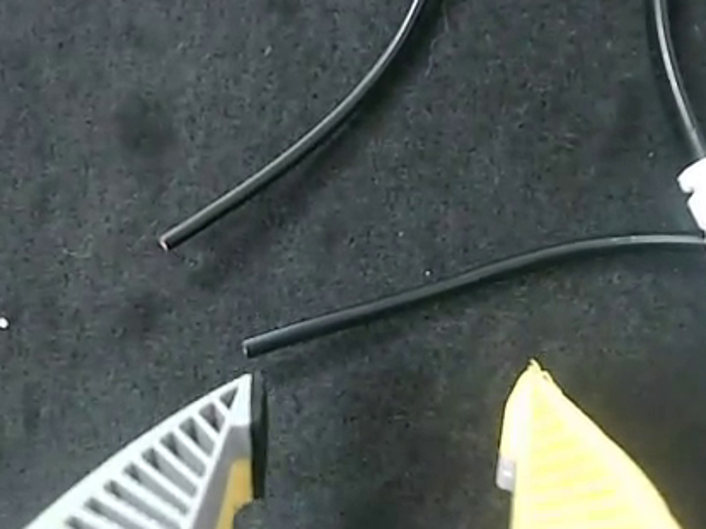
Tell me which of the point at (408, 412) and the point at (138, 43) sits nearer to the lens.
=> point at (408, 412)
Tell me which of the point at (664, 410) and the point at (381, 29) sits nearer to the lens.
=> point at (664, 410)
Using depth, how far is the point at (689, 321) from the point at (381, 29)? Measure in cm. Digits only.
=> 8.5
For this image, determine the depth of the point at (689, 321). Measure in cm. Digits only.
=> 14.8
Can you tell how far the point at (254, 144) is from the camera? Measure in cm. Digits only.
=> 16.4
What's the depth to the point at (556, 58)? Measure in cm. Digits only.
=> 16.3
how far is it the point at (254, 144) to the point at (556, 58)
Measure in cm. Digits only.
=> 6.4
